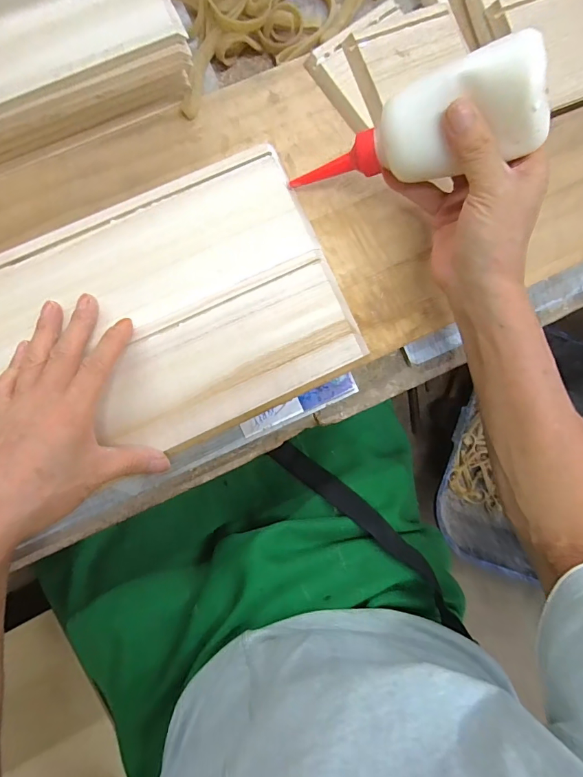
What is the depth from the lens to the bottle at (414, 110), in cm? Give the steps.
Edge pixels: (288, 184), (546, 54)
True span across the view ≈ 19.5 cm
Span in the image = √((546 − 288)² + (184 − 54)²) = 289 px
Focal length ≈ 410 px
Distance = focal length × true span / span in the image = 410 × 19.5 / 289 = 27.7 cm
